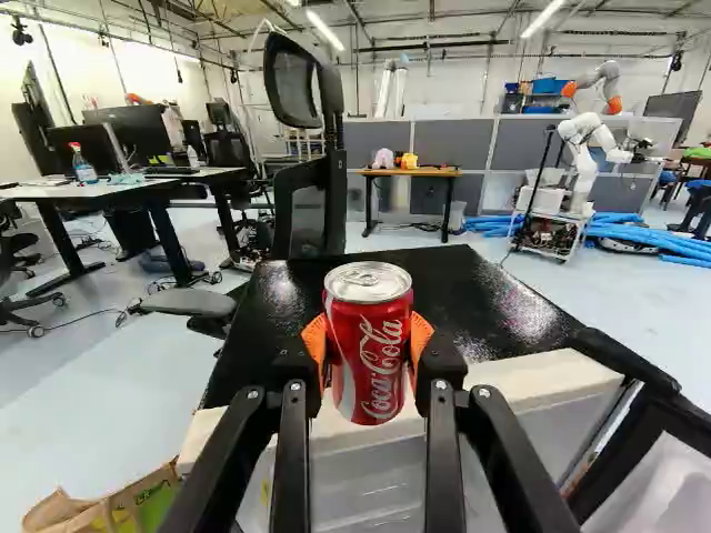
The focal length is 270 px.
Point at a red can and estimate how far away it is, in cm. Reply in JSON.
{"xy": [369, 293], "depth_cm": 15.7}
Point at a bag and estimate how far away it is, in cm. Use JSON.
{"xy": [137, 508], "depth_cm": 64.1}
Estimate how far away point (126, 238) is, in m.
2.647
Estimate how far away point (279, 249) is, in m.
0.690
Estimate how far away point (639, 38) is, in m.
5.188
